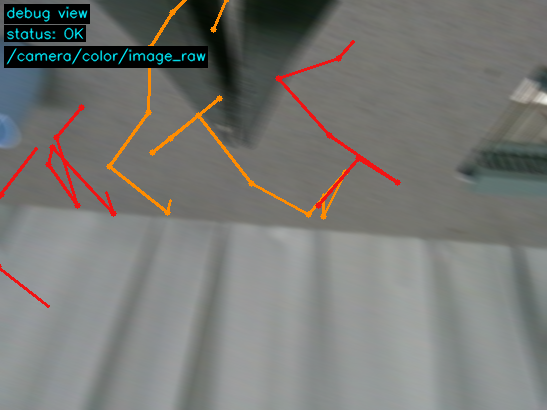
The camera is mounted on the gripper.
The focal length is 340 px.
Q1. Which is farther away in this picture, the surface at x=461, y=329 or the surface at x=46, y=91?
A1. the surface at x=461, y=329

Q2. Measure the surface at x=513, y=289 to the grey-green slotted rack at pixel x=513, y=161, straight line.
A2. roughly 296 millimetres

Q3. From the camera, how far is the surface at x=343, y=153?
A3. roughly 492 millimetres

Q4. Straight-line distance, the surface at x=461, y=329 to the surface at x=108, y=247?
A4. roughly 650 millimetres

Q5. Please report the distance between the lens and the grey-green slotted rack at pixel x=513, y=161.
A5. roughly 497 millimetres

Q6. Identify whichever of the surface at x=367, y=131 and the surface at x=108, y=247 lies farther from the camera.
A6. the surface at x=108, y=247

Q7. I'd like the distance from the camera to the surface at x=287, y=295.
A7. roughly 610 millimetres

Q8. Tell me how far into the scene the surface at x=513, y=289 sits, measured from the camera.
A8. roughly 652 millimetres

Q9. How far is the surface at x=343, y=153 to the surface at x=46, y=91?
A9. roughly 403 millimetres

